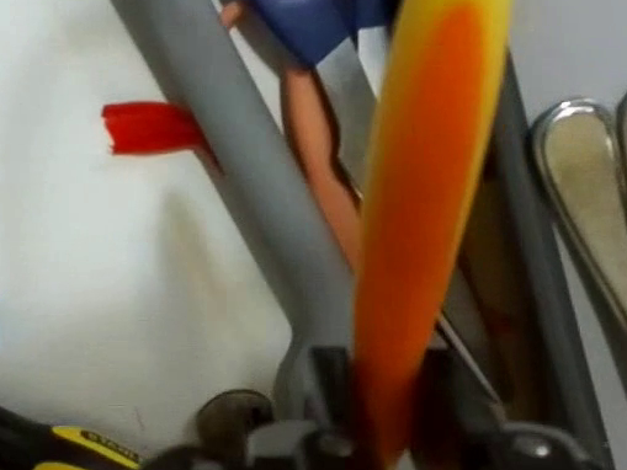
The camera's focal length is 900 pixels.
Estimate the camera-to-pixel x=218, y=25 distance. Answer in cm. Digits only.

26.0

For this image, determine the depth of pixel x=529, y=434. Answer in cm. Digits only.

13.2

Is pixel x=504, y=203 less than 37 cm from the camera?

Yes.

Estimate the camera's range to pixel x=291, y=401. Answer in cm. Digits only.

28.7

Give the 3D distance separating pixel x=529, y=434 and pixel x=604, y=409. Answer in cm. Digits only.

18.0

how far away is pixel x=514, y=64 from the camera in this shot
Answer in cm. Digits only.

27.1

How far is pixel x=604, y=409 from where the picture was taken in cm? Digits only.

29.9

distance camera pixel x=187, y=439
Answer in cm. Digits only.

29.7

